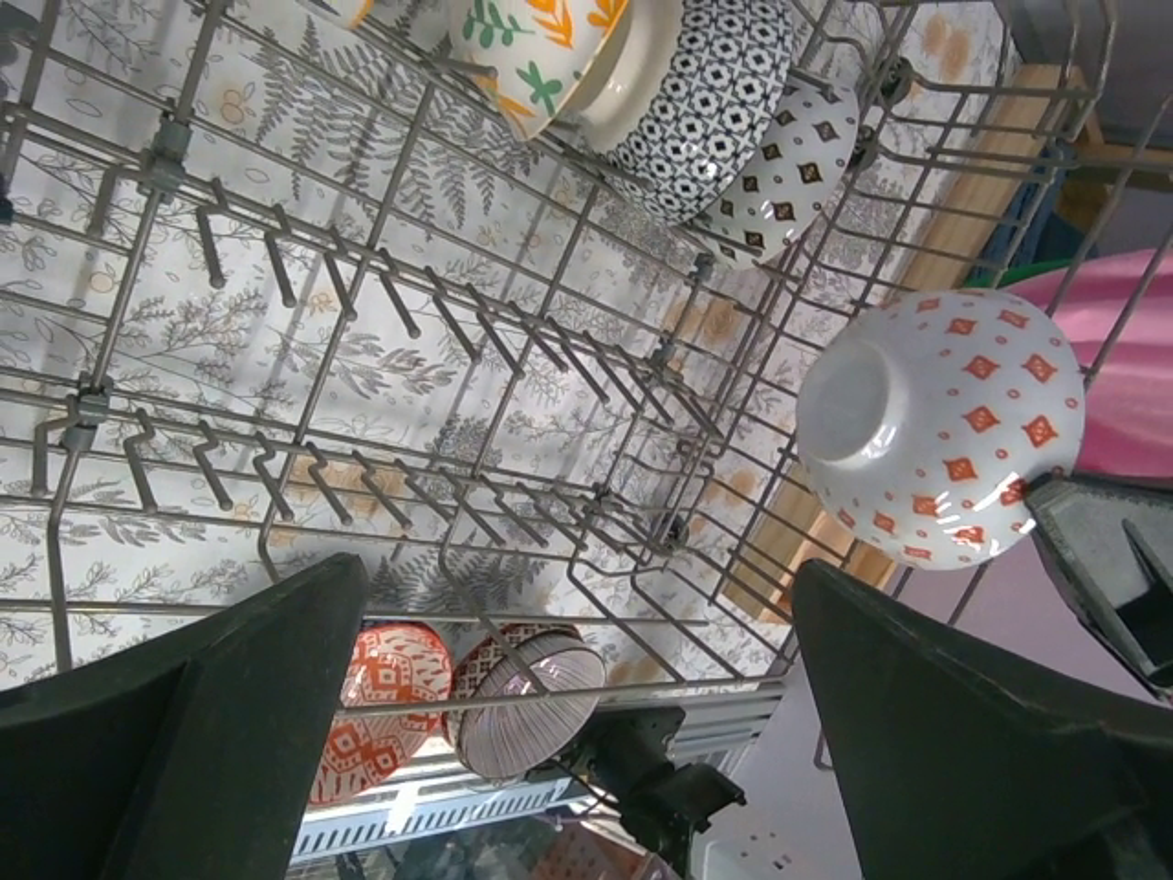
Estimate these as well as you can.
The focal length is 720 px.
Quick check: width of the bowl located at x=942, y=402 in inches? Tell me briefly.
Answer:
Best guess: 3.6 in.
